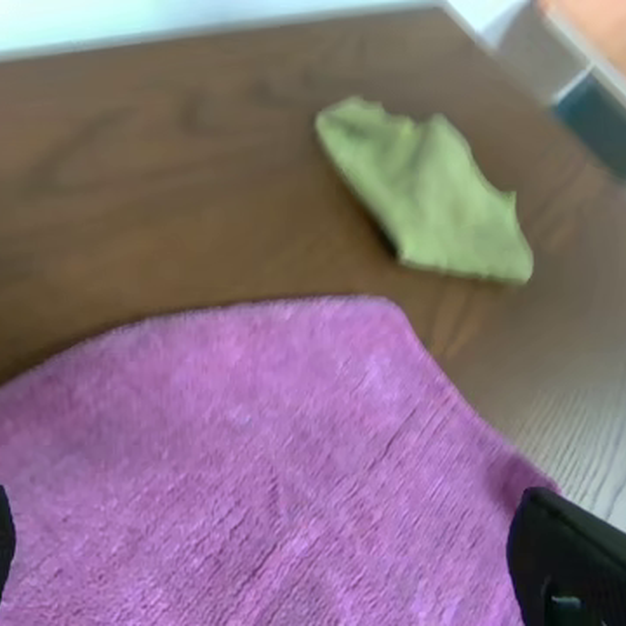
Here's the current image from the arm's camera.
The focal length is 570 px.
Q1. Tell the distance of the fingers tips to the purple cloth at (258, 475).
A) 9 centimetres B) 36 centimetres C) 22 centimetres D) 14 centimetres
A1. C

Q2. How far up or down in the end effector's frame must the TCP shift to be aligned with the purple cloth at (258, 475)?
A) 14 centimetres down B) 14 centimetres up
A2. A

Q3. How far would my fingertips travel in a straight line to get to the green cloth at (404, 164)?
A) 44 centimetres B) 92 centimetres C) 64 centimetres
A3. A

